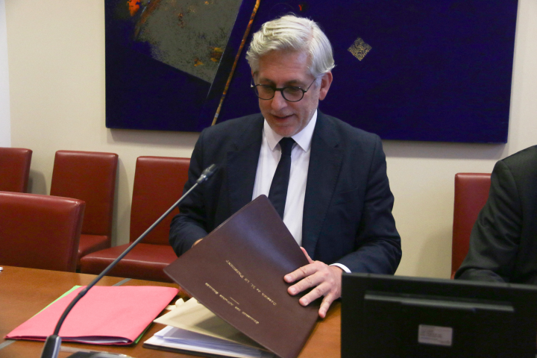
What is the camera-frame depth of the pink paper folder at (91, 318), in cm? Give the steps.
Opposite edges: (5, 338), (177, 290)
True span across the line of sight ≈ 39.8 cm
Span in the image = sqrt((177 - 5)^2 + (338 - 290)^2) = 179 px
Focal length ≈ 420 px
Distance = focal length * true span / span in the image = 420 * 39.8 / 179 = 93.4 cm
